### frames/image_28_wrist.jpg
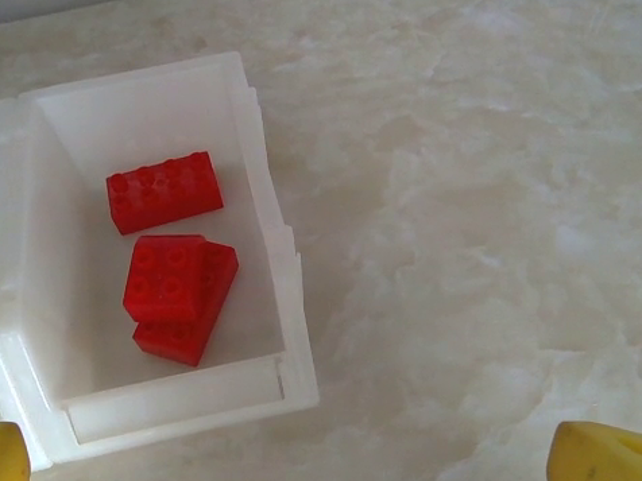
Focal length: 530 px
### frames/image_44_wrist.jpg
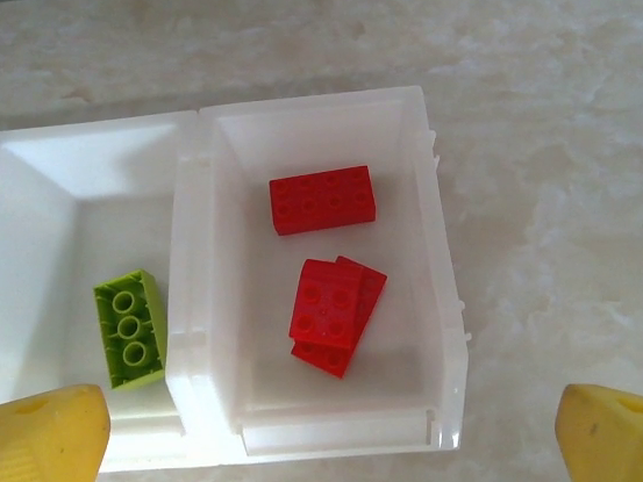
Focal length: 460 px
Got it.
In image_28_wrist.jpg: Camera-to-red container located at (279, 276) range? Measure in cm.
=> Roughly 21.4 cm from the viewpoint.
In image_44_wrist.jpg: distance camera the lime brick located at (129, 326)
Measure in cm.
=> Somewhere near 27.3 cm.
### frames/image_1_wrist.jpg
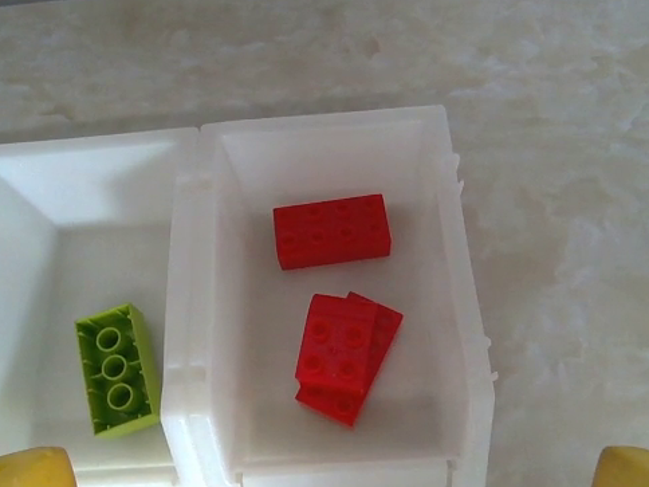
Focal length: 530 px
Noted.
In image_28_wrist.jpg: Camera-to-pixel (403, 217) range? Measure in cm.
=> Maybe 31.9 cm.
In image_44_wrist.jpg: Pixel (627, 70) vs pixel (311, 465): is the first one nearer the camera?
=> No
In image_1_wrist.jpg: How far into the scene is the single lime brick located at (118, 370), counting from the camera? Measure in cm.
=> Somewhere near 27.9 cm.
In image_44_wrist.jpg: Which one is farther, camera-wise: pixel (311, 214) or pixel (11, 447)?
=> Pixel (311, 214), by depth.
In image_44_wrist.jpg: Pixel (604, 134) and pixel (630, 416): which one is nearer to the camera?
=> Pixel (630, 416), it seems.
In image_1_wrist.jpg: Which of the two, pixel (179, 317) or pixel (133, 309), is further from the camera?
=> Pixel (133, 309), I'd say.
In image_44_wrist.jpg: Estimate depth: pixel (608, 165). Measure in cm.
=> 29.7 cm from the camera.
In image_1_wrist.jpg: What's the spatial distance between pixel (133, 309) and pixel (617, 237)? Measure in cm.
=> Around 27.9 cm.
